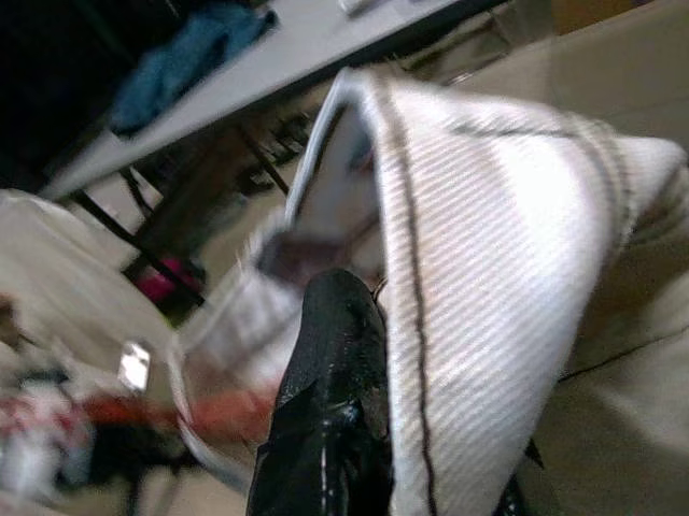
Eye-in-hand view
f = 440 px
Query: Which one is more distant from the lens: pixel (365, 376) or pixel (26, 240)? Use a full sentence.
Result: Given pixel (365, 376) and pixel (26, 240), the farther one from the lens is pixel (26, 240).
Query: Pixel (367, 372) and pixel (478, 141): distance? A rough figure will do. Use a full sentence.
Result: The distance separating pixel (367, 372) and pixel (478, 141) is roughly 0.04m.
Query: Between pixel (263, 103) and pixel (478, 141), which is further from where the shot was taken? Use a full sentence.
Result: As for pixel (478, 141) and pixel (263, 103), the farther away is pixel (263, 103).
Query: the depth at pixel (419, 257)? A rough figure will do. Use a full sentence.
Result: From the look of it, pixel (419, 257) is 0.06m from the camera.
Query: What is the depth value of pixel (578, 184)? A rough figure will do. Use a full sentence.
Result: From the lens, pixel (578, 184) is about 0.07m away.
Query: What is the distance between the camera and pixel (367, 372)? A rough figure will do. Use a full sentence.
Result: The camera's distance to pixel (367, 372) comes out to 0.06m.
Query: Pixel (365, 376) to pixel (419, 257), how far? A rough figure will do. Use a full sentence.
Result: The Euclidean distance from pixel (365, 376) to pixel (419, 257) measures 0.02m.
Query: How much distance lies between pixel (263, 103) and pixel (578, 184), point to point? A rough figure will do. Use a full sentence.
Result: The straight-line distance between pixel (263, 103) and pixel (578, 184) is 0.61m.
